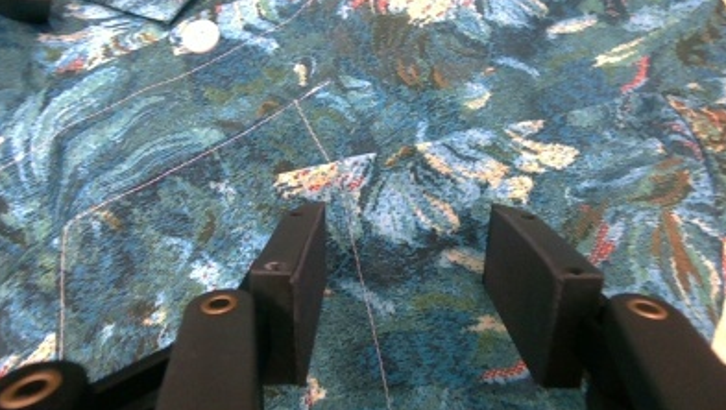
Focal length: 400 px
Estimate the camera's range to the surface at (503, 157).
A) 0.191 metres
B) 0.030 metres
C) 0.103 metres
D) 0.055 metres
C) 0.103 metres

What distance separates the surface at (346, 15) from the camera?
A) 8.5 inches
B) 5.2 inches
B) 5.2 inches

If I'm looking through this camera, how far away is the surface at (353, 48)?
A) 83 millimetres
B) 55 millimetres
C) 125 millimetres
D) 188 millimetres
C) 125 millimetres

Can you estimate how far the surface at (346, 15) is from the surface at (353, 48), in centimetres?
1.7 centimetres.

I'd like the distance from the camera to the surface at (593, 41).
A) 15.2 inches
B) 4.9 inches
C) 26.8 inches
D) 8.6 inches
B) 4.9 inches

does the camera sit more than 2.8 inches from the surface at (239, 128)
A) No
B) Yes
B) Yes

